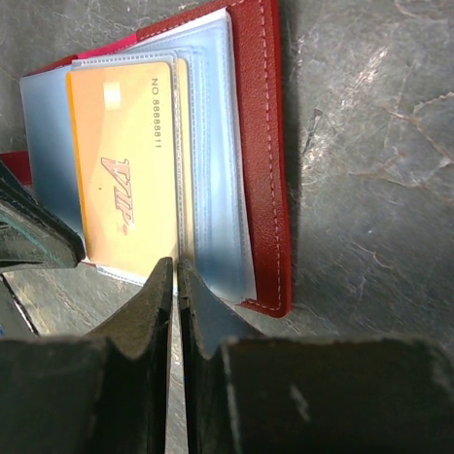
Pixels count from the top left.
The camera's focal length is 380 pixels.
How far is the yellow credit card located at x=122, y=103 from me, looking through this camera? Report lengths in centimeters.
14.6 cm.
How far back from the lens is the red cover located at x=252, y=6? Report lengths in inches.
4.3 in.
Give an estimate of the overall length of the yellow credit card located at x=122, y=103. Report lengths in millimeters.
85 mm.
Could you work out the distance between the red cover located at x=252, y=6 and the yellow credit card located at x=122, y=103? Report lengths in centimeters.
5.9 cm.
